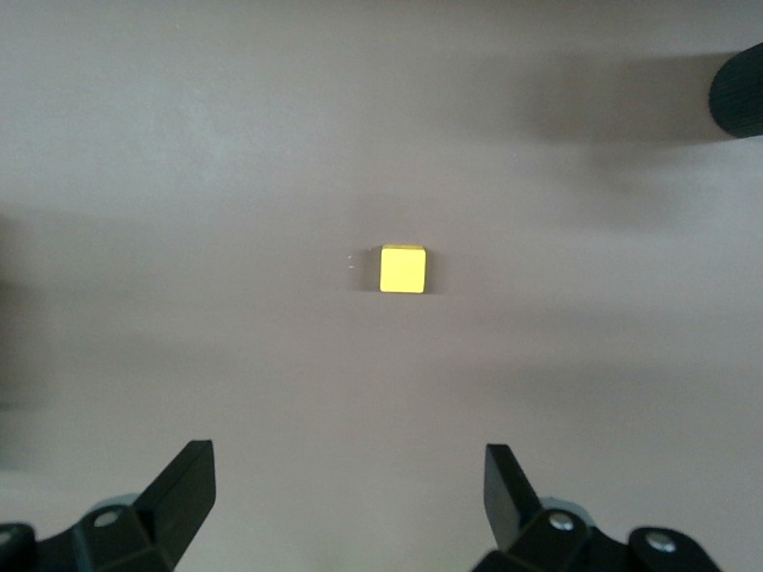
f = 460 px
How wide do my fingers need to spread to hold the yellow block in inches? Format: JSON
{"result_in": 1.9}
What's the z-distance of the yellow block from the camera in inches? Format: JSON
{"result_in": 20.0}
